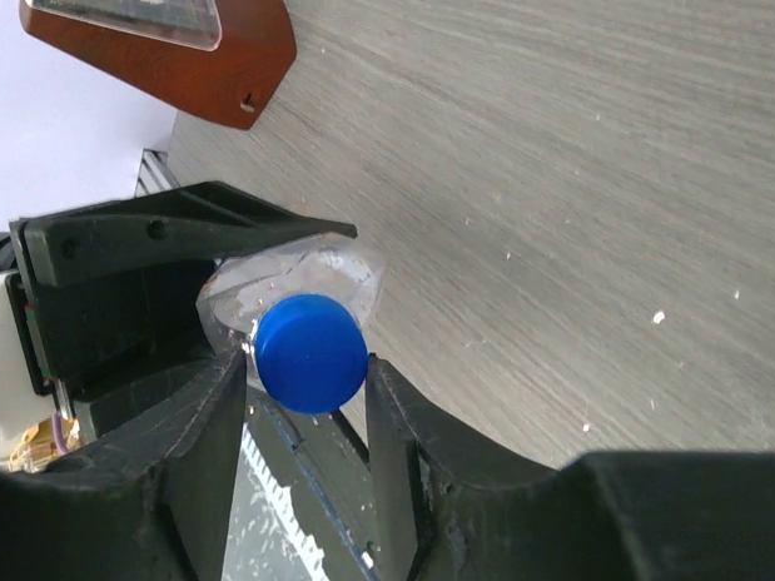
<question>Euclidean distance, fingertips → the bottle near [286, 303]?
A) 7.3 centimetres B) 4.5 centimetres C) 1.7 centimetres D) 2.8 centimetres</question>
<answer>C) 1.7 centimetres</answer>
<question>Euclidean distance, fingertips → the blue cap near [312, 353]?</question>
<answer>1.0 centimetres</answer>
